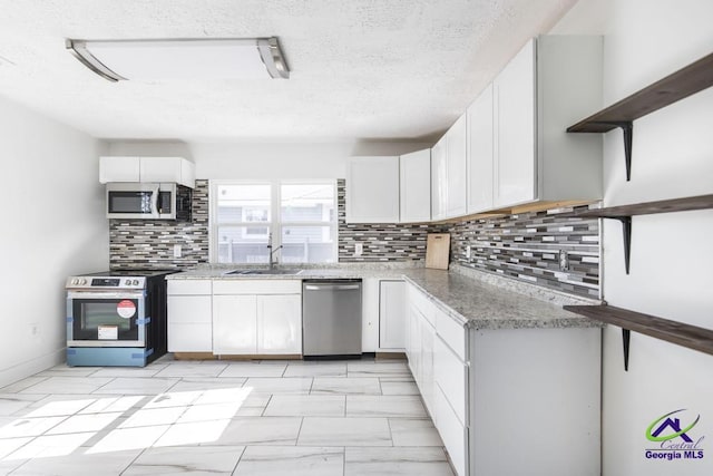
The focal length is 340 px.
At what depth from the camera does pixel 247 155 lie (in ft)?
13.1

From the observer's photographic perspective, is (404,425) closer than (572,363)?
No

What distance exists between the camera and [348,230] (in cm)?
399

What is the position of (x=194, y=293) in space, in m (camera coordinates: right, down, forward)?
(-1.61, 0.55, 3.41)

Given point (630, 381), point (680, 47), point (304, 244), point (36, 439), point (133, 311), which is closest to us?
point (680, 47)

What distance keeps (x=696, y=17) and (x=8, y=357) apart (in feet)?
15.2

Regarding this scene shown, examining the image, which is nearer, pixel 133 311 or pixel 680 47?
pixel 680 47

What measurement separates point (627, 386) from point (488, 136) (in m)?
1.32

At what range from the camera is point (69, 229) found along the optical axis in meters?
3.42

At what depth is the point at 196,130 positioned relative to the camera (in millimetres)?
3523

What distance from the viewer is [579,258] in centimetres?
166

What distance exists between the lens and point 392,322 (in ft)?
11.3

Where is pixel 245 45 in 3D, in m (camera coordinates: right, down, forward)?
(-0.61, -1.06, 1.89)

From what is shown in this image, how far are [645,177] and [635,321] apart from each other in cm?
54

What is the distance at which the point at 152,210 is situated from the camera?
355 centimetres

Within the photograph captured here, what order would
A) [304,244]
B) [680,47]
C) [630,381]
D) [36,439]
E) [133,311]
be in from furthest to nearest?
[304,244] → [133,311] → [36,439] → [630,381] → [680,47]

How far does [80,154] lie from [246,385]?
2956 mm

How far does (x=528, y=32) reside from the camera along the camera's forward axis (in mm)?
1869

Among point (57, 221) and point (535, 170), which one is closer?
point (535, 170)

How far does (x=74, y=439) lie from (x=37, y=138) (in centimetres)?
258

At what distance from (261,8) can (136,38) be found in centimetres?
79

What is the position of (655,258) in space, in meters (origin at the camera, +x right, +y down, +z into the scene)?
(1.09, 0.07, 1.24)

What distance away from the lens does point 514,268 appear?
236 centimetres
